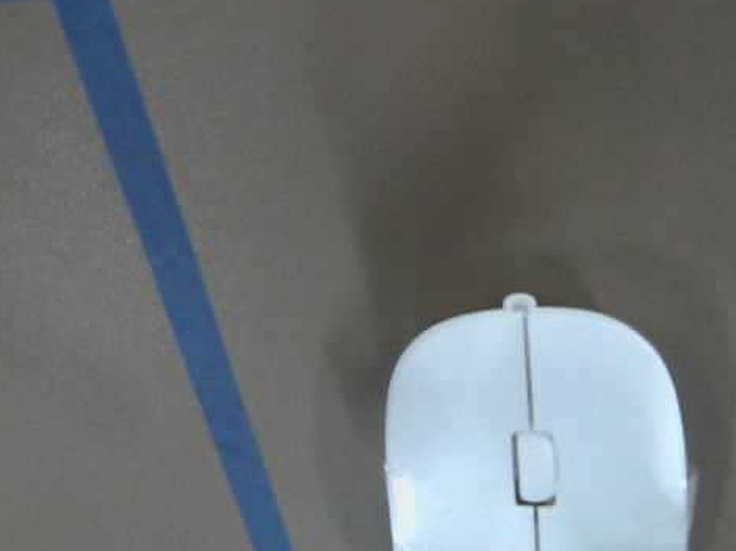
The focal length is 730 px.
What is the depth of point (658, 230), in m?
0.143
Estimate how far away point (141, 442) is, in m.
0.176
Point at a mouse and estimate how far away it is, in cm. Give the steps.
Location: (534, 421)
Edge pixels: (386, 424), (681, 424)
Size in the image = 681 - 386 = 295 px
Actual size ≈ 5.7 cm
Depth = focal length * actual size / size in the image = 730 * 5.7 / 295 = 14.1 cm
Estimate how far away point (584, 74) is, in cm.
13.0
